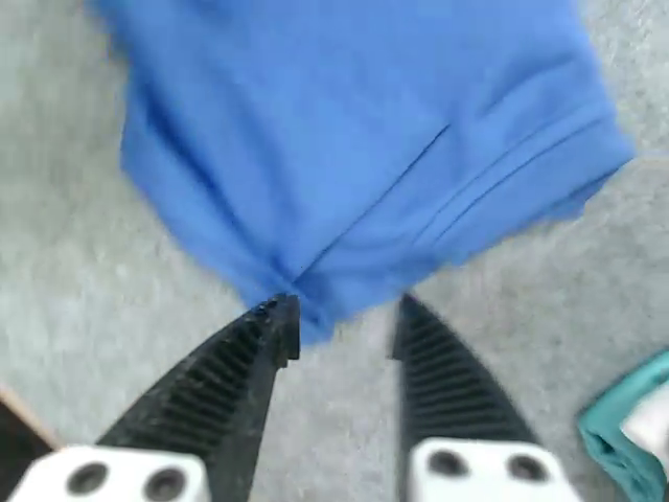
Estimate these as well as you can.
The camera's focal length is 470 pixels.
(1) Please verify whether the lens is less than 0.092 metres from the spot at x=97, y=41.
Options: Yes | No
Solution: No
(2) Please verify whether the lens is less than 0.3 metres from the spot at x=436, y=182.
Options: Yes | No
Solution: Yes
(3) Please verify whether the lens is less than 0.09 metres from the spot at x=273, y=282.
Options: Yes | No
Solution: No
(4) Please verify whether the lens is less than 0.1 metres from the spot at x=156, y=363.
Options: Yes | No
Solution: No
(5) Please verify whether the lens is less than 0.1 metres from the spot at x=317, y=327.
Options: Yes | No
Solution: No
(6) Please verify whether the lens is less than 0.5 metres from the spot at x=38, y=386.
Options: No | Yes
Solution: Yes
